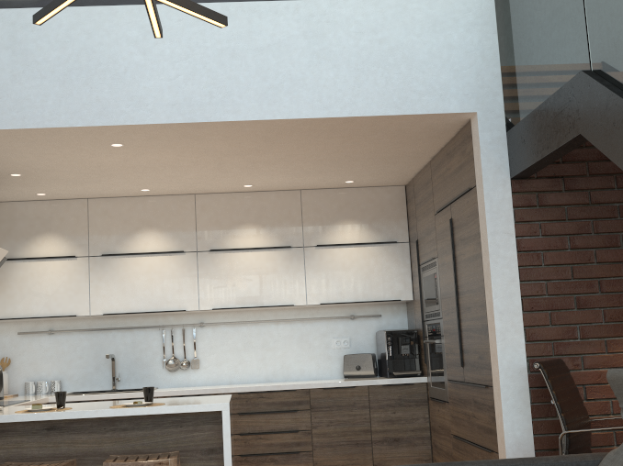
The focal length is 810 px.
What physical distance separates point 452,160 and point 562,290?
44.9 inches

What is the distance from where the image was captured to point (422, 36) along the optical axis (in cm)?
472

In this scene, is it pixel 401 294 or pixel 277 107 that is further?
pixel 401 294

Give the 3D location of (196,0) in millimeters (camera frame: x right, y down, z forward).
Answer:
(-661, -1334, 4659)

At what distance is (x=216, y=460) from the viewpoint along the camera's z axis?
4503mm

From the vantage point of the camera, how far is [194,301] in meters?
6.46

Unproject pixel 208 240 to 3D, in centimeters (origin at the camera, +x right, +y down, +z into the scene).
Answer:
(-83, 6, 653)

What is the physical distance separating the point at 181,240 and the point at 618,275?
336cm

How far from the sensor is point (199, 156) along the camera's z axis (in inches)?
210

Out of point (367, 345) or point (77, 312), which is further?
point (367, 345)

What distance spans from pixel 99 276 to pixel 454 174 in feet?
9.67

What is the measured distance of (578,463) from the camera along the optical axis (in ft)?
10.3

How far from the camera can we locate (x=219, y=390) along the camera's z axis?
610 centimetres

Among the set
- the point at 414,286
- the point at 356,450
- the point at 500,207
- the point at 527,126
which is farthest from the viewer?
the point at 414,286

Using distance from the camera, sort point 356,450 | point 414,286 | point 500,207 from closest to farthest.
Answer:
1. point 500,207
2. point 356,450
3. point 414,286

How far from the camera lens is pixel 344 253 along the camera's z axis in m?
6.61

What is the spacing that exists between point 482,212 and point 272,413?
2.43 m

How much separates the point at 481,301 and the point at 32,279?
358cm

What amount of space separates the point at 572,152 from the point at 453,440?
6.91 ft

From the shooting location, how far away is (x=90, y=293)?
6399 mm

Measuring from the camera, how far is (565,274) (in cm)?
458

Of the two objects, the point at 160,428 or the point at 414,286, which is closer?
the point at 160,428

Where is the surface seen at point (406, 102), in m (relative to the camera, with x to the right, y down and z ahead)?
(0.54, -0.74, 4.65)
